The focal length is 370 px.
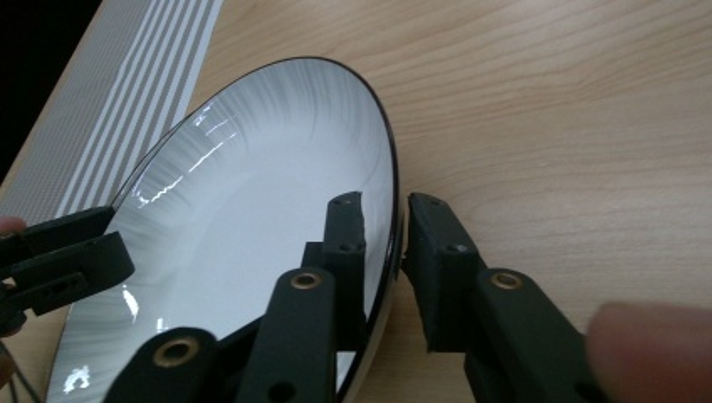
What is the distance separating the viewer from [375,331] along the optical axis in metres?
0.081

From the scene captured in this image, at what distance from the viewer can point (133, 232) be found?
0.201 metres

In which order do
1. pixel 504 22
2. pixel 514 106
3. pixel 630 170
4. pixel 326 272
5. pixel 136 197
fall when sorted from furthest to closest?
pixel 136 197 > pixel 504 22 > pixel 514 106 > pixel 630 170 > pixel 326 272

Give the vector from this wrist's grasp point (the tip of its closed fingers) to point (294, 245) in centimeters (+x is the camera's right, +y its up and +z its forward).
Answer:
(-3.8, -1.5, 6.2)

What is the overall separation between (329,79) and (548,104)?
3.75 inches

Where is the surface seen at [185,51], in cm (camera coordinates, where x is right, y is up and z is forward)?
(-16.3, 14.4, 34.9)

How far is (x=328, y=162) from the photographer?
0.566 ft

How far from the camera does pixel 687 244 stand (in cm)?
11.4

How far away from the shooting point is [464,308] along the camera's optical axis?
0.245 feet

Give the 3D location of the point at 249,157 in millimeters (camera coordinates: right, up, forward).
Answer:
(-59, 24, 203)

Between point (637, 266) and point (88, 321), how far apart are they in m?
0.241

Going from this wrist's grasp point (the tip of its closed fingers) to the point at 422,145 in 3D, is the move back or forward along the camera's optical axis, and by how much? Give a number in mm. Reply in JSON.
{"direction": "forward", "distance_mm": 64}

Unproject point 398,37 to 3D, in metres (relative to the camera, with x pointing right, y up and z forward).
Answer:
(0.026, 0.097, 0.215)

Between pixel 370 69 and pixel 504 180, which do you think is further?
pixel 370 69

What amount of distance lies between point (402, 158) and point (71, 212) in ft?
1.026

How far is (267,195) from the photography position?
193mm

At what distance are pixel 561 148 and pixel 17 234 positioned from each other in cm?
25.2

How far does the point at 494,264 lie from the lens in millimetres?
138

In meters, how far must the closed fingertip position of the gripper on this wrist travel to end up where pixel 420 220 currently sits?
0.025

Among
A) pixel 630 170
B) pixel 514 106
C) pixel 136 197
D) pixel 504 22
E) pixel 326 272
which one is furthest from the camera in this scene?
pixel 136 197

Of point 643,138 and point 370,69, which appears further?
point 370,69

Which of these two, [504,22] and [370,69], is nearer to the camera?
[504,22]

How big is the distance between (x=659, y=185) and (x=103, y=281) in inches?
8.84

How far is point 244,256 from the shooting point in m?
0.188

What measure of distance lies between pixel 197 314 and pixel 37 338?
18.2 centimetres

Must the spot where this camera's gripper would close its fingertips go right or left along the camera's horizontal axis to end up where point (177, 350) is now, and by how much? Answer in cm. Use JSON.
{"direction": "left", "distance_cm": 3.6}

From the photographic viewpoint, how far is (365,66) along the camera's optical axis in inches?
8.61
